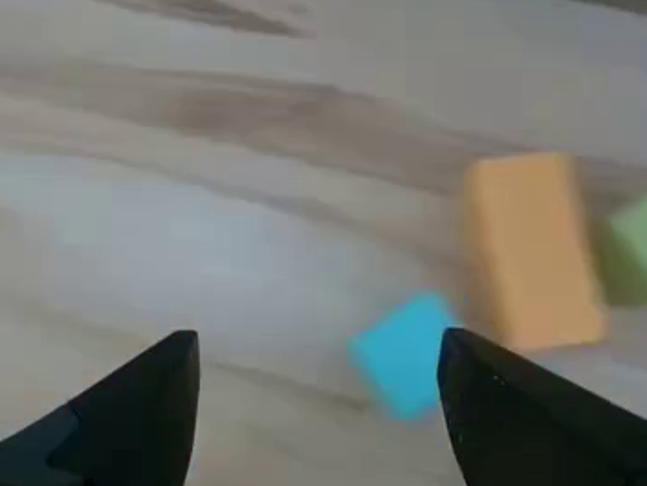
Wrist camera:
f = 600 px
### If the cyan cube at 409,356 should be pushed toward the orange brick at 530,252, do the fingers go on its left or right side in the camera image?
left

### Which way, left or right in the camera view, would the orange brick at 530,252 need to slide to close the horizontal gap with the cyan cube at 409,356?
left

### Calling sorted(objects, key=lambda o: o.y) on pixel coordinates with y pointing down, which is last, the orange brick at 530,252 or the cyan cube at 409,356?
the cyan cube

